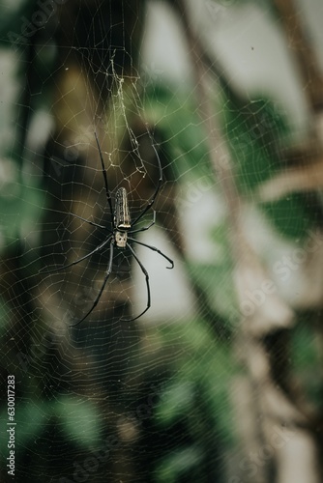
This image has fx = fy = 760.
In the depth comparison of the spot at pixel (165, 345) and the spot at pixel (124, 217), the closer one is the spot at pixel (124, 217).
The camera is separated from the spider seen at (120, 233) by 0.509 meters.
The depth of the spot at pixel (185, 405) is 0.560 meters.
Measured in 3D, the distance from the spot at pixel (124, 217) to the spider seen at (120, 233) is 0.021 meters.
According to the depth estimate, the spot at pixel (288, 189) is 0.578 meters from the camera.
